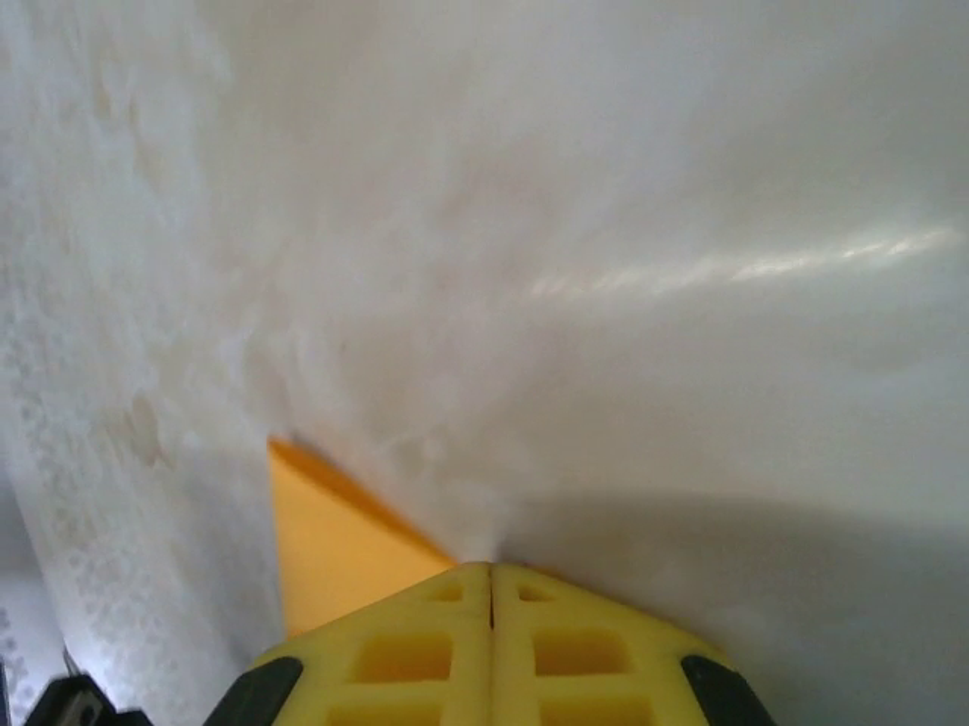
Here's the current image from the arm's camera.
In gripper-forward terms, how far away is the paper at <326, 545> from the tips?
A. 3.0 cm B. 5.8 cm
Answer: A.
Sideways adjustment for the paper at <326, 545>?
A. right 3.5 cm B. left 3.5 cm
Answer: B.
